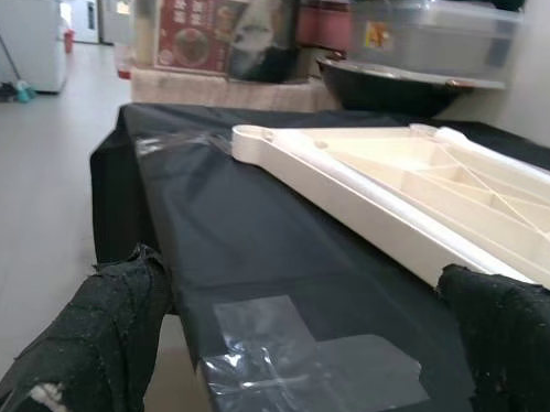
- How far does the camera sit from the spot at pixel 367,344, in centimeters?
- The camera is 27.2cm from the spot at pixel 367,344.
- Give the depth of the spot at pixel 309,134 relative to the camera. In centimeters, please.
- 58.5cm from the camera.
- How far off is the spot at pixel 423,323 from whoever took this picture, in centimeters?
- The depth is 29.8cm.
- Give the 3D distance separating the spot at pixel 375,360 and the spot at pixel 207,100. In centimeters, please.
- It's about 96.0cm.
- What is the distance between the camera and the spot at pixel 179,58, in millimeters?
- It's about 1101mm away.
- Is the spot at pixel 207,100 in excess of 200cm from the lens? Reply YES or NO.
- NO
